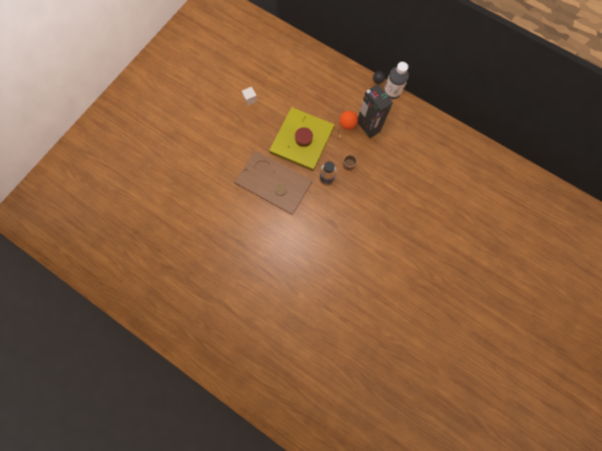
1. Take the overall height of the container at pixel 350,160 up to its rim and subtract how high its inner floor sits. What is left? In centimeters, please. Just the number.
2.7
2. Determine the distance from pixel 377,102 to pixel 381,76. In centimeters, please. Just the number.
22.1
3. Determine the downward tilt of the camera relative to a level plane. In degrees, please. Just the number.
76
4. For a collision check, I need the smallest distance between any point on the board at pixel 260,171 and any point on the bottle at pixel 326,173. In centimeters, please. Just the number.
2.2
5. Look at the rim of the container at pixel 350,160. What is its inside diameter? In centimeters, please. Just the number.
3.6
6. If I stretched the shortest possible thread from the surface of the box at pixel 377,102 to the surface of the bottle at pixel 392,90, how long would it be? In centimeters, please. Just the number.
9.4
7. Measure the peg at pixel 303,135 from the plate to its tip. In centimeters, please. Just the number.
2.4
